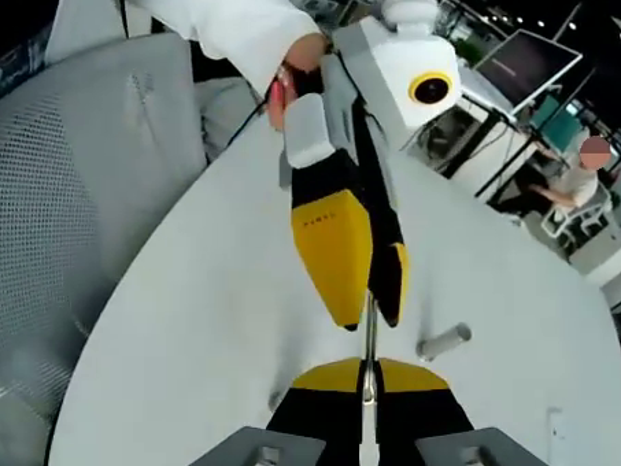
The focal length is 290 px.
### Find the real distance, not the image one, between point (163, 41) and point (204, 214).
18.7cm

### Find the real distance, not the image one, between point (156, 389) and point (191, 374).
3.3cm

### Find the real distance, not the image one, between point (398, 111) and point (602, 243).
345.2cm

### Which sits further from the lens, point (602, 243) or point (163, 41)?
Point (602, 243)

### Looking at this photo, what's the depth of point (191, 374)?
19.8cm

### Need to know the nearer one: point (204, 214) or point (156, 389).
Point (156, 389)

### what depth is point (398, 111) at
16.6cm

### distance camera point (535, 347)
33.9cm

